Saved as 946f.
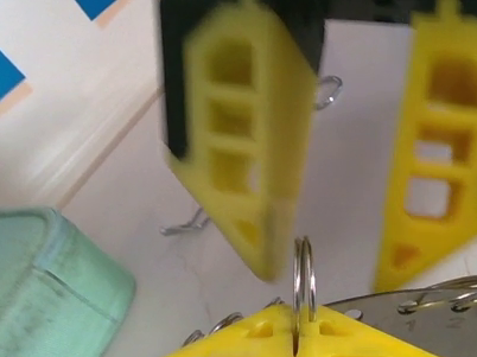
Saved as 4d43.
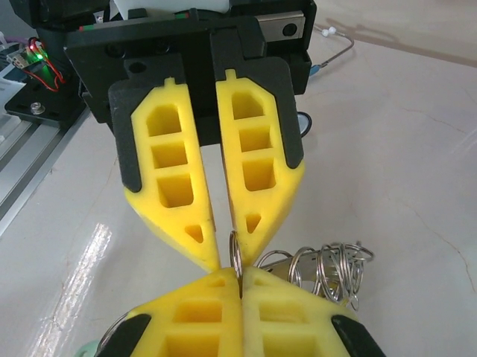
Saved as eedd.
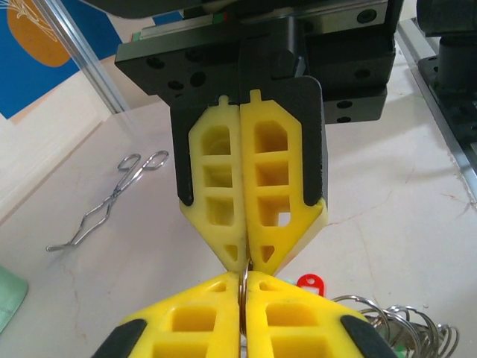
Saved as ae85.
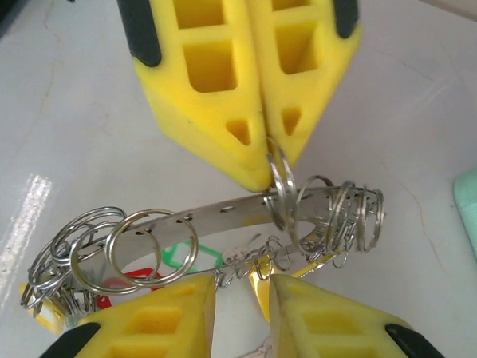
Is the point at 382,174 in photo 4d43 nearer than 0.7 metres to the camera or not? yes
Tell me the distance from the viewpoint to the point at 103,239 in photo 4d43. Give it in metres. roughly 0.244 metres
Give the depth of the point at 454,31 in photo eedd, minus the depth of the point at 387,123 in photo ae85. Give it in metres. -0.069 metres
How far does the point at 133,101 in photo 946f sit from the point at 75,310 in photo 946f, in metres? roughly 0.414 metres
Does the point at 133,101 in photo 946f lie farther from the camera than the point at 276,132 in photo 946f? yes
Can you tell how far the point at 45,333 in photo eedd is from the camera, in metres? roughly 0.300 metres
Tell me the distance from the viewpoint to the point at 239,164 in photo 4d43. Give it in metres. roughly 0.095 metres
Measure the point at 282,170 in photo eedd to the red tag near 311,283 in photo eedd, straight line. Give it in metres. roughly 0.172 metres
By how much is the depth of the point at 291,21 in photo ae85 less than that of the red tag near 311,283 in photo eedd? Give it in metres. 0.169 metres
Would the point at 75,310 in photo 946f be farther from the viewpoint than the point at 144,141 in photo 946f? no
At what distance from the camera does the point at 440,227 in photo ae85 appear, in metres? roughly 0.306 metres
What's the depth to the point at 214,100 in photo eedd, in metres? roughly 0.102 metres
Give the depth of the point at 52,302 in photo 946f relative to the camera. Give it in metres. roughly 0.335 metres
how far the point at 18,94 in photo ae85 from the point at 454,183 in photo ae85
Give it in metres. roughly 0.429 metres
